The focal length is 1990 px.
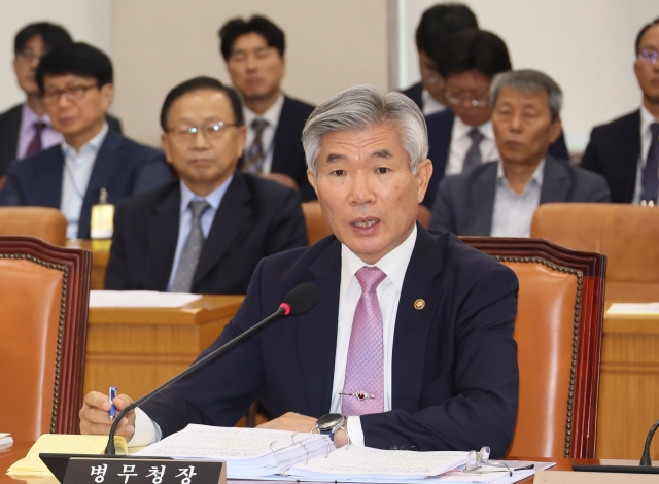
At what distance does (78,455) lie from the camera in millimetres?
2709

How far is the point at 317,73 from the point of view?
445 inches

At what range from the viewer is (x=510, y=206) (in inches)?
316

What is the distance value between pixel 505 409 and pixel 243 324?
2.51ft

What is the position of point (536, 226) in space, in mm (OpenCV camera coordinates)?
(602, -46, 5770)

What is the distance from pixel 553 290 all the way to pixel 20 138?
737cm

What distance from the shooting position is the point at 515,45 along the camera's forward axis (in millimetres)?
11555

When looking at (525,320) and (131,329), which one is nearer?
(525,320)

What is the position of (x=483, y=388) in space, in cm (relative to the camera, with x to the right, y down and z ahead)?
(26, 25, 336)

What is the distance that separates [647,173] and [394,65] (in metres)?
2.98

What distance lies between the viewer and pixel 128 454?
9.20 ft

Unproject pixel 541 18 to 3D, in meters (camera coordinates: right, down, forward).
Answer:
(1.23, -1.30, 11.58)

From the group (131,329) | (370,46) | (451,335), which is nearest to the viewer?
(451,335)

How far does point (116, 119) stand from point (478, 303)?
7.31 metres

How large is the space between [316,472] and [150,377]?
286cm

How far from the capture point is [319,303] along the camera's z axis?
3.82 metres

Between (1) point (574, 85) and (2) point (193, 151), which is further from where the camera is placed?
(1) point (574, 85)

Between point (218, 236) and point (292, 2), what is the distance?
180 inches

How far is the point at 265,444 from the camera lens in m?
2.90

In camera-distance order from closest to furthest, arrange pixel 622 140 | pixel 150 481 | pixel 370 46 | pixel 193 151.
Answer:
pixel 150 481
pixel 193 151
pixel 622 140
pixel 370 46

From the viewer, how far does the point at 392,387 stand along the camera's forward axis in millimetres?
3592

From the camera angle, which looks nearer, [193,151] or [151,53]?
[193,151]

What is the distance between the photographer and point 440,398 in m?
3.58
